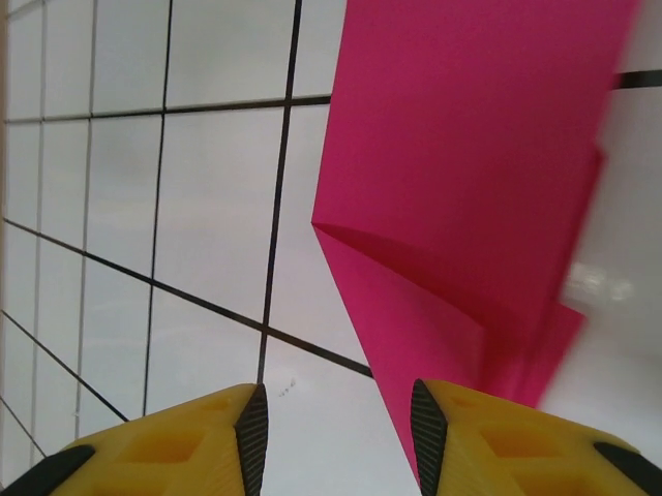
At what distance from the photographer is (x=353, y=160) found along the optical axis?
153 mm

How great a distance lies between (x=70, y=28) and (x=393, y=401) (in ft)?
1.175

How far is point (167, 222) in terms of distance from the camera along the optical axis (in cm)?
23.4

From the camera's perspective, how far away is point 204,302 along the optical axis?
8.43 inches

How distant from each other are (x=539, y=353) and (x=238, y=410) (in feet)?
0.279

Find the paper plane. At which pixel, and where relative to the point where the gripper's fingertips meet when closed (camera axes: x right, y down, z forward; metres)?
[465,176], offset (0.040, -0.058, 0.033)

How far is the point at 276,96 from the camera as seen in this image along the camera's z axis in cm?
17.8

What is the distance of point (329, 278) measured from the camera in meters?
0.162

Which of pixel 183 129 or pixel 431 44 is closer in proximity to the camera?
pixel 431 44

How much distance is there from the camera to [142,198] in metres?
0.251

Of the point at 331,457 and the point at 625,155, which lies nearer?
the point at 625,155

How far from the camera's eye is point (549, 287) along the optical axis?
0.113 meters

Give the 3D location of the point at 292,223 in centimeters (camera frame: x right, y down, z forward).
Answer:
(-1.6, -1.2, 17.4)

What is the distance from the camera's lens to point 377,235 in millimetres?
147

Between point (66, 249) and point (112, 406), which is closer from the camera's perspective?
point (112, 406)

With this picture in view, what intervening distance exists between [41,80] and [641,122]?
43.2 centimetres

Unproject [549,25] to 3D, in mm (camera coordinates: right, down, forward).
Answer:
(60, -62, 111)

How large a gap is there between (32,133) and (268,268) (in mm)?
331
